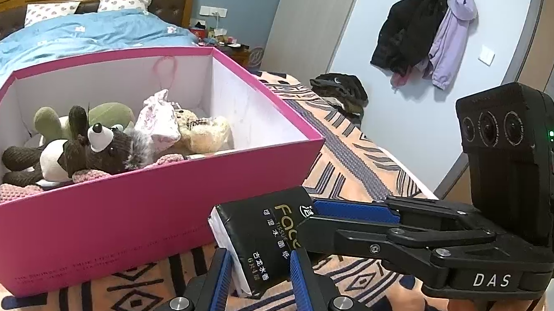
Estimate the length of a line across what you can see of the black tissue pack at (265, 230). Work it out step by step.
Real size ~ 4.7 cm
Opposite edges: (257, 196), (278, 283)
Size in the image = sqrt((278 - 257)**2 + (283 - 196)**2) = 89 px
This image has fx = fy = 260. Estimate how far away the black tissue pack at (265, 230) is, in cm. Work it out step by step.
Depth = focal length * real size / size in the image = 260 * 4.7 / 89 = 13.7 cm
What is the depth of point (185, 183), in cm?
15.7
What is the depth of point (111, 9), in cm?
117.6
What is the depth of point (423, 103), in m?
1.247
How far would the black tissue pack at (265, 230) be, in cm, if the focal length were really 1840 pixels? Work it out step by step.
Depth = focal length * real size / size in the image = 1840 * 4.7 / 89 = 97.2 cm
